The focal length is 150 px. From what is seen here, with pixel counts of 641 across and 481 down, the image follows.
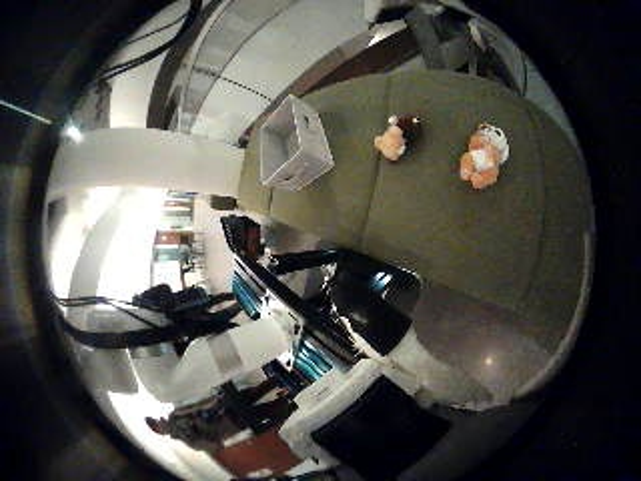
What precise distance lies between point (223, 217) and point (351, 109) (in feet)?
4.785

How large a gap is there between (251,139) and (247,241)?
3.010 ft

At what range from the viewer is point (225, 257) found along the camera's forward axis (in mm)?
2899

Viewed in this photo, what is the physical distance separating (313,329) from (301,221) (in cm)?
48.2

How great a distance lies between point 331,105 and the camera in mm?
531

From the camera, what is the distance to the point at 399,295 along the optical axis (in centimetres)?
48.5

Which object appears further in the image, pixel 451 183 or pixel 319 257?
pixel 319 257

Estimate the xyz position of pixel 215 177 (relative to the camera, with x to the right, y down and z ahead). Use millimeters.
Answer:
(-969, -562, 1189)

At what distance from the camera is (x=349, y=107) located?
1.565 feet

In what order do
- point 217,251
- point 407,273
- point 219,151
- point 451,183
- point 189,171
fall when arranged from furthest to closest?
point 217,251, point 219,151, point 189,171, point 407,273, point 451,183

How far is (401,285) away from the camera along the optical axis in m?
0.483

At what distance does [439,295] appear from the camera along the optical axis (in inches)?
25.63

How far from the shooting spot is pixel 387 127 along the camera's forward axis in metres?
0.396

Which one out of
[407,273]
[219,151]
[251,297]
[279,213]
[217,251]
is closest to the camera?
[251,297]

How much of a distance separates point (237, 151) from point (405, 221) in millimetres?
1649

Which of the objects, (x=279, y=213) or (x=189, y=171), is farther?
(x=189, y=171)

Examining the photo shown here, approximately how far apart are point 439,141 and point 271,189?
80.8cm

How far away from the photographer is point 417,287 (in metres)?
0.448

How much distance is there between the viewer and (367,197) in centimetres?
46.3

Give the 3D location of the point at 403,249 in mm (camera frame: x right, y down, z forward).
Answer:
(246, 37, 395)

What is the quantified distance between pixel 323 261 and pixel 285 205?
36.0 cm

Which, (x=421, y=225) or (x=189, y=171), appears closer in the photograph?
(x=421, y=225)

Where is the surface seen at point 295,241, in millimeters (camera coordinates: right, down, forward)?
(-209, 45, 1389)
